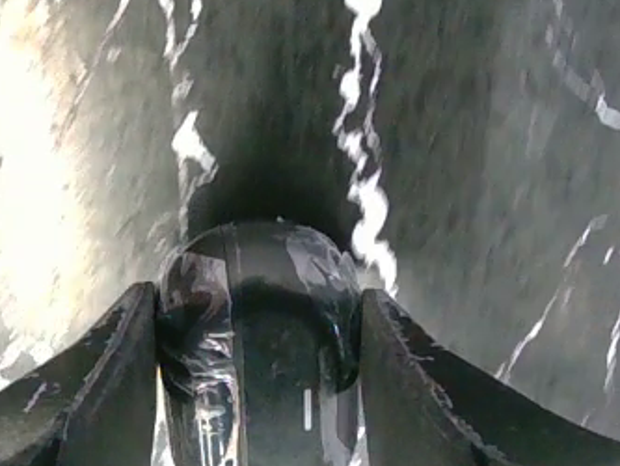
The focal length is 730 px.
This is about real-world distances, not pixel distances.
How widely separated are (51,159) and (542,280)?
4.35 inches

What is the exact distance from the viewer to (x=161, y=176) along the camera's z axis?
15.4cm

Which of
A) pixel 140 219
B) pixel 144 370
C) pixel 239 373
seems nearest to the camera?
pixel 144 370

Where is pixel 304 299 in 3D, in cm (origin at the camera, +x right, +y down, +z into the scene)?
(-0.1, 1.2, 13.6)

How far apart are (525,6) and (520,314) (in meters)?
0.068

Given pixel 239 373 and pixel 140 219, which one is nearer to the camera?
pixel 239 373

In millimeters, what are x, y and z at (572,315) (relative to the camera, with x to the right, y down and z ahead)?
(59, 19, 169)

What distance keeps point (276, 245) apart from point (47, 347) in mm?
68

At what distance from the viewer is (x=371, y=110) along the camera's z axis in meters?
0.149

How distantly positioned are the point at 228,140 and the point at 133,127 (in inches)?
0.78

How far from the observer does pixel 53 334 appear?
0.557ft

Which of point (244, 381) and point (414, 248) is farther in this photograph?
point (414, 248)

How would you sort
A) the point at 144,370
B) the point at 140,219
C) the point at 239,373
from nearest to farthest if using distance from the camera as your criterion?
the point at 144,370, the point at 239,373, the point at 140,219

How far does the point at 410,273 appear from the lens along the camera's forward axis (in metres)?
0.164

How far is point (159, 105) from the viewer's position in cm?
14.8

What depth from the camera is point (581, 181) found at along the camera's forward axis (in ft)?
0.510

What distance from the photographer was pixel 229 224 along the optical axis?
15.0 cm

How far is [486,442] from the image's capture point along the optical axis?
0.075 meters

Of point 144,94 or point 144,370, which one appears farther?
point 144,94

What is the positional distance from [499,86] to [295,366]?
68 millimetres

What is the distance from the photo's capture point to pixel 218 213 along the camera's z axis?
6.20 inches

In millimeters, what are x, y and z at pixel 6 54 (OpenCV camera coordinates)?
(-61, -36, 143)

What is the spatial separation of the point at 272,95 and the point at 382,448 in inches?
3.55
